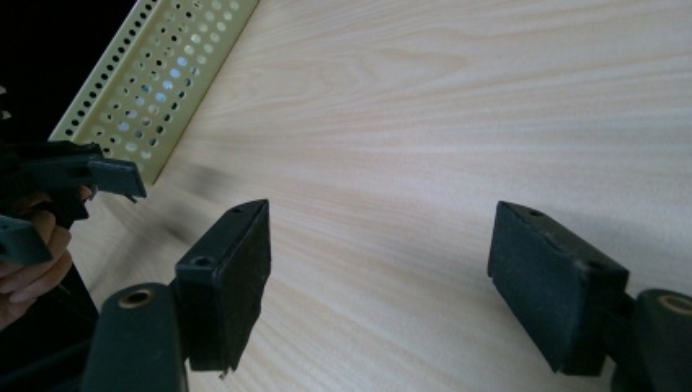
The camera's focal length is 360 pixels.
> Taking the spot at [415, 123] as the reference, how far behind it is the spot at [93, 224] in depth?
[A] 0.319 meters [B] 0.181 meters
A
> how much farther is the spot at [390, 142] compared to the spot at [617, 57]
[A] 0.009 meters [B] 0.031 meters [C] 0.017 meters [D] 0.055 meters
D
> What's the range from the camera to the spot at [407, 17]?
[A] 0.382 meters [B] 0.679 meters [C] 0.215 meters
C
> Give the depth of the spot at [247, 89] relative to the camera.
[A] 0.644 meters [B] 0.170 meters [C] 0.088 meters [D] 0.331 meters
D
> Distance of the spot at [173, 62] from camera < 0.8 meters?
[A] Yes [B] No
A
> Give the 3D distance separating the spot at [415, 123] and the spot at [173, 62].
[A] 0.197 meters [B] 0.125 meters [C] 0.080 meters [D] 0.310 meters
D
